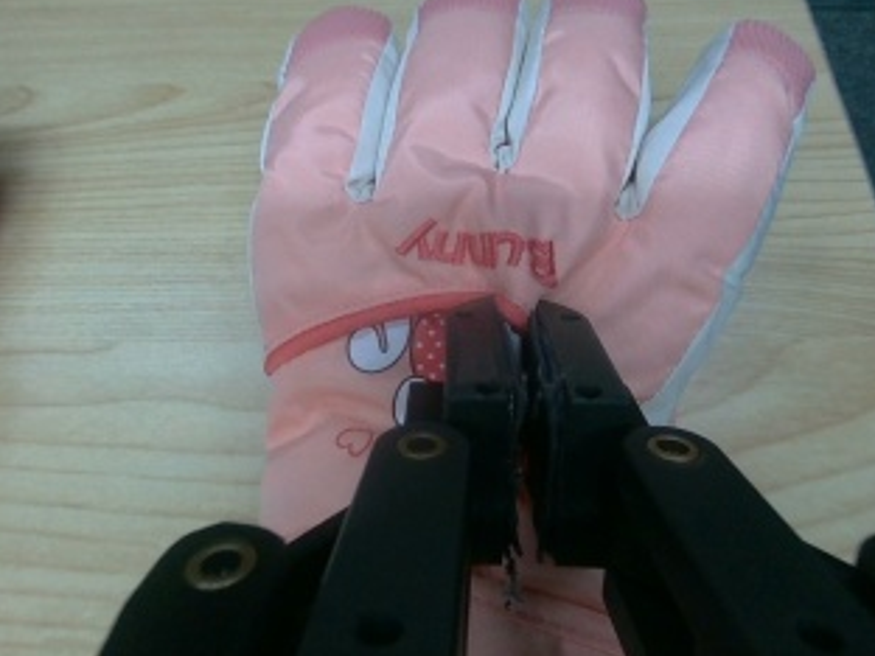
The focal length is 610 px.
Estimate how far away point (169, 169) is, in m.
0.194
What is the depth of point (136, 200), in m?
0.190
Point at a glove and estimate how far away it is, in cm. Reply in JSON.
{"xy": [475, 178], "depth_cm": 14.2}
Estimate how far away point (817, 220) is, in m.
0.184
